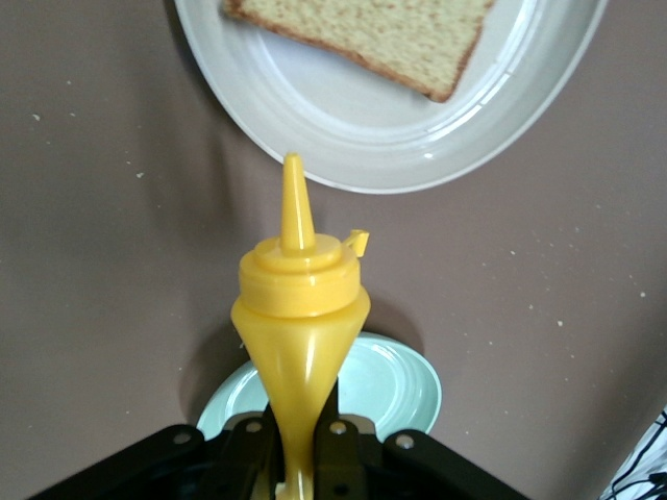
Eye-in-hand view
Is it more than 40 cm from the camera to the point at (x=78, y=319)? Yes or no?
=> no
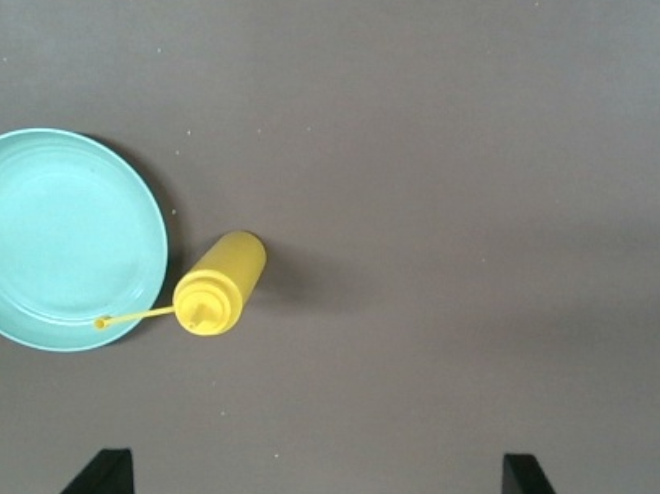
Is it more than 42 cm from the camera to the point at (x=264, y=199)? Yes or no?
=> yes
